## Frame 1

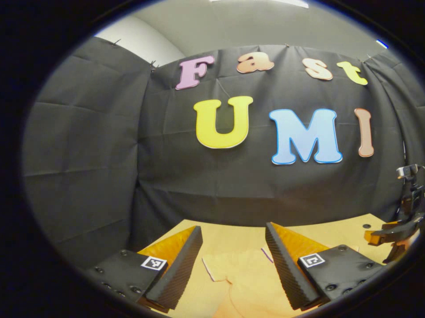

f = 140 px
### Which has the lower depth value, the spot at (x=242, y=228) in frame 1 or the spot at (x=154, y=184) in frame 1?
the spot at (x=242, y=228) in frame 1

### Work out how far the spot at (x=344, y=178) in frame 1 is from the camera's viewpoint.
20.7 inches

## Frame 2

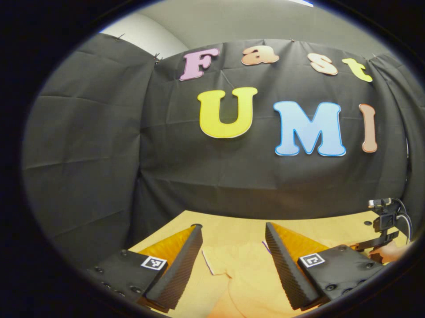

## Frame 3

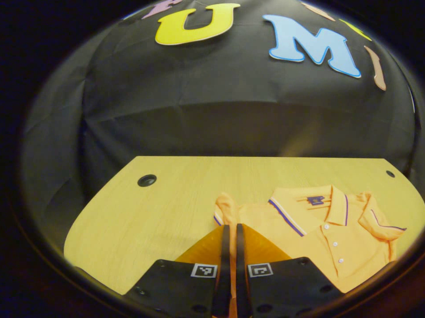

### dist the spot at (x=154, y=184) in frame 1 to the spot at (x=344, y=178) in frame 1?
49.4 inches

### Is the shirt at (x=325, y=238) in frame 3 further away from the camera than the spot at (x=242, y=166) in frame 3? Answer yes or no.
no

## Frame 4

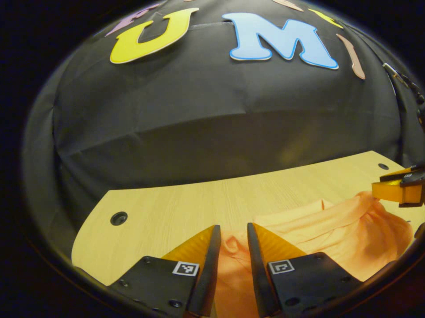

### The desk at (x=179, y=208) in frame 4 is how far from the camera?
12.5 inches

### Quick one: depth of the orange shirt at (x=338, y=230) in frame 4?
5.4 inches

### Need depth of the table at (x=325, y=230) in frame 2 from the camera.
17.0 inches

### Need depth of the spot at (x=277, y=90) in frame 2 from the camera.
27.4 inches

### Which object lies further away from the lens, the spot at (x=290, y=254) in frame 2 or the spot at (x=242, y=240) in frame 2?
the spot at (x=242, y=240) in frame 2

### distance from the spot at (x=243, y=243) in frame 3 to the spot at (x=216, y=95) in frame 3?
17.8 inches

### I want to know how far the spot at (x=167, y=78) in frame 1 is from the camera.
43.0 inches

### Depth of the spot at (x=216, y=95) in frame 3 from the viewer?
16.4 inches

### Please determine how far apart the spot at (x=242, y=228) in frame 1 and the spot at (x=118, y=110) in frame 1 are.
51.2 inches

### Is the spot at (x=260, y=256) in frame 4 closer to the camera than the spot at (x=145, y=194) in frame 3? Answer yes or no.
yes

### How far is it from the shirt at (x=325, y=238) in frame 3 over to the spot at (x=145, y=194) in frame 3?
15.3 inches

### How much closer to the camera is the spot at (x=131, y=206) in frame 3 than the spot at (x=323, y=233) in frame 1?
6.5 inches

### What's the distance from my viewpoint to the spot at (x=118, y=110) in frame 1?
35.3 inches

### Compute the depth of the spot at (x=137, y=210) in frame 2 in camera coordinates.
38.2 inches

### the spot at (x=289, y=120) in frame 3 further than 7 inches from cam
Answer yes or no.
yes

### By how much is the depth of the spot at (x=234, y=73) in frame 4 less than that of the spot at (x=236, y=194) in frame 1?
17.7 inches

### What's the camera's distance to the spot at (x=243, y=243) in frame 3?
3.6 inches

